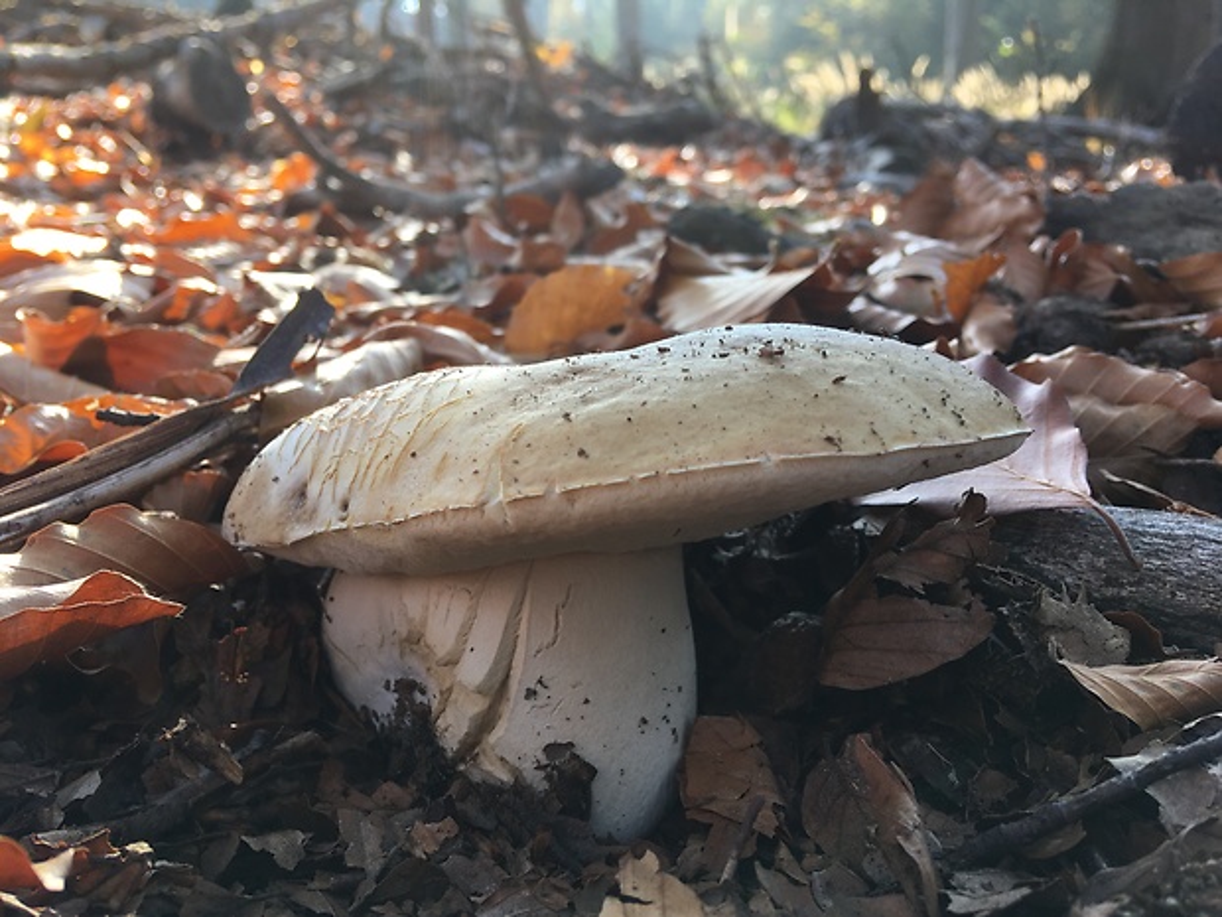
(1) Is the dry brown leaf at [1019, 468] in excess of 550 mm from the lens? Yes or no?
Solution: no
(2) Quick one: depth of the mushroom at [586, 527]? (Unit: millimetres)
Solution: 238 mm
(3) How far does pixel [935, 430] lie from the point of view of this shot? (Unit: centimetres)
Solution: 24.5 cm
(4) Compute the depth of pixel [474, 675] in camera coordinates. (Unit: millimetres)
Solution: 278 mm
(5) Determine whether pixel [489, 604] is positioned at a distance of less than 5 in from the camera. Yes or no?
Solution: no
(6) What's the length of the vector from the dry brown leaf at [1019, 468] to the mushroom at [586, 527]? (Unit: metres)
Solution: 0.109 m
